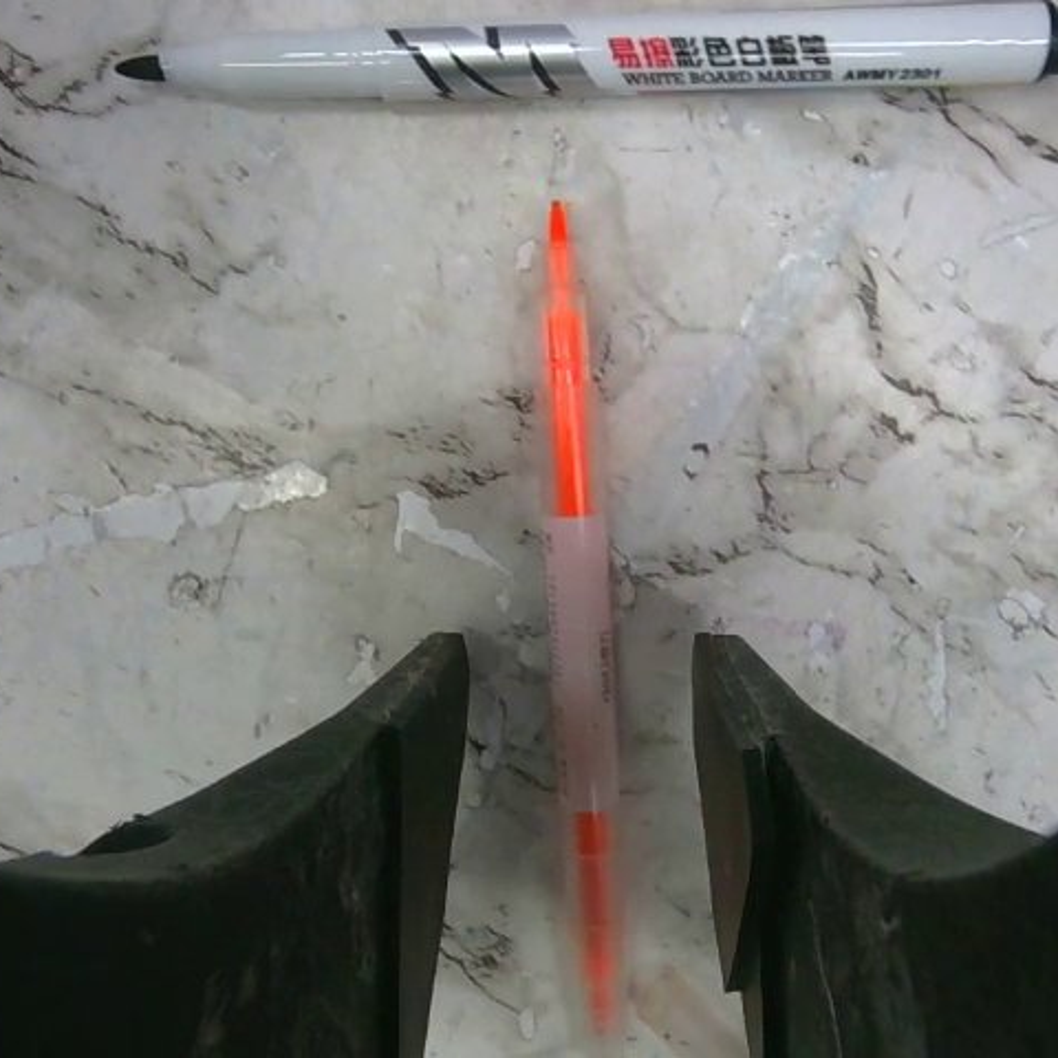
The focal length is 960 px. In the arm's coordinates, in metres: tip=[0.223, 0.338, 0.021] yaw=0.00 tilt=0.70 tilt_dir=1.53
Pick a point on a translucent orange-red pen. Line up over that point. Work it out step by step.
Translucent orange-red pen: at (583, 693)
Spot straight below the gripper: (582, 646)
Error right in the image ≈ 0.000 m
Error up in the image ≈ -0.008 m
Image right, in the arm's axes = (cos(yaw), sin(yaw)) = (cos(0.00), sin(0.00)) = (1.000, 0.000)
Image up, in the arm's axes = (-sin(yaw), cos(yaw)) = (0.000, 1.000)
Move = error right × image right + error up × image up = 0.000 × (1.000, 0.000) + (-0.008) × (0.000, 1.000) = (0.000, -0.008) m
Target = tip + move = (0.223, 0.338) + (0.000, -0.008) = (0.223, 0.330) m
Distance to move = √(0.000² + (-0.008)²) = 0.008 m
Lined up before moving (within 0.02 m)? 0.008 < 0.02, so yes
